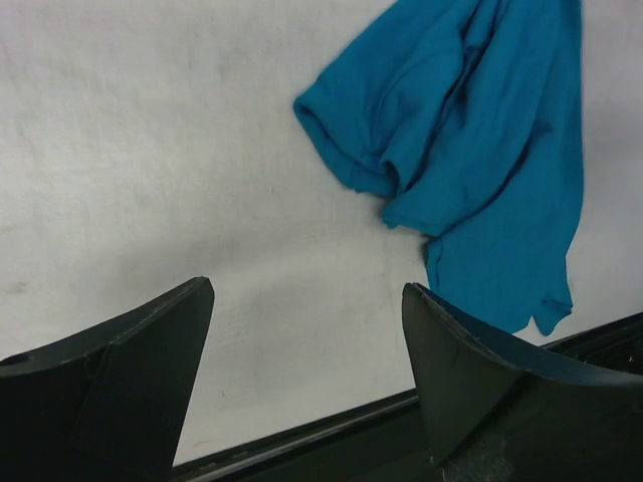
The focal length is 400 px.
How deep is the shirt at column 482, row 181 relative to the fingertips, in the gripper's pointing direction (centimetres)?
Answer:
About 16.0 cm
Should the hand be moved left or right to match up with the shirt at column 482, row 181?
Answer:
Right
